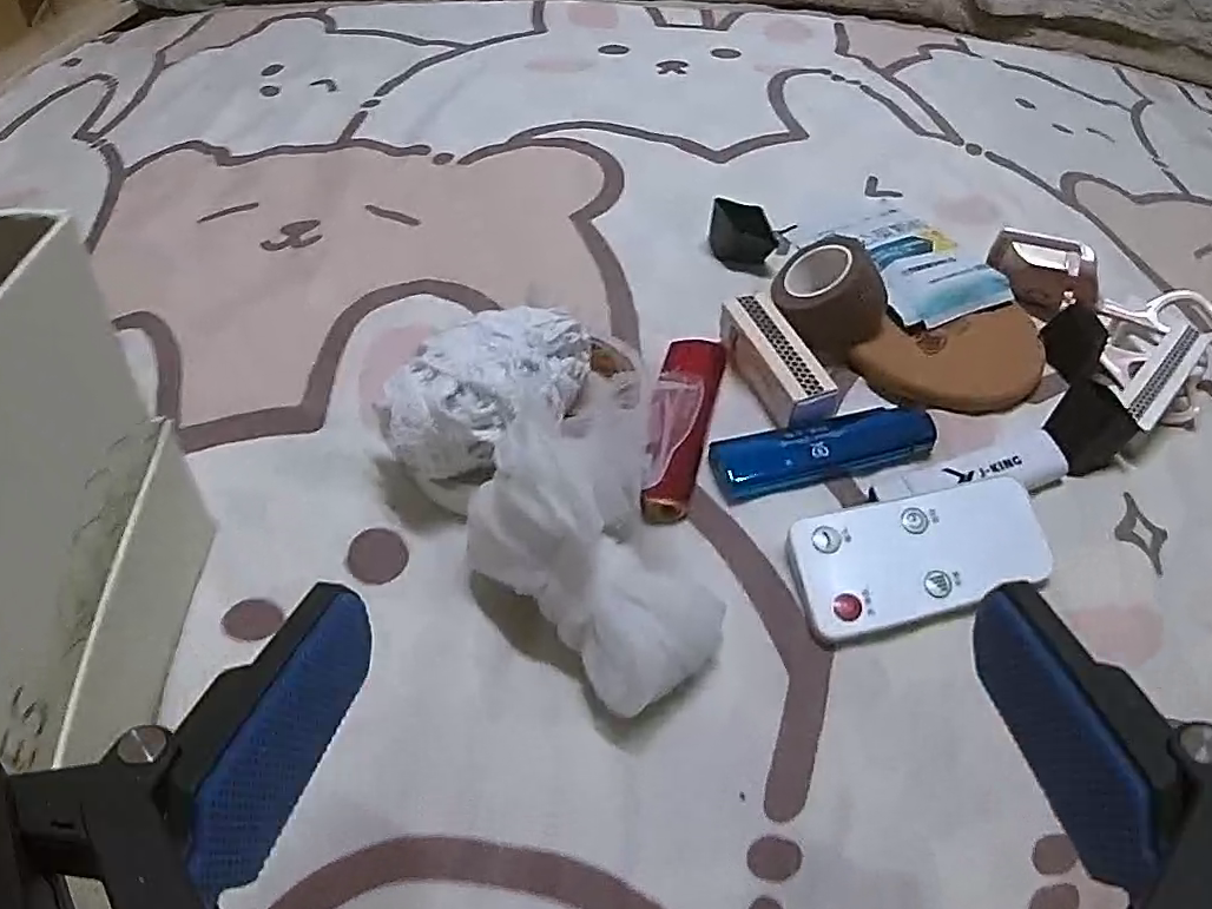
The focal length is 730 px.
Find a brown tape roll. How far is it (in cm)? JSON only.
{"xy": [827, 290], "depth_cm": 26.7}
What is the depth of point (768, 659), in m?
0.188
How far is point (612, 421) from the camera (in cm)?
20.0
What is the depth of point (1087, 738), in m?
0.070
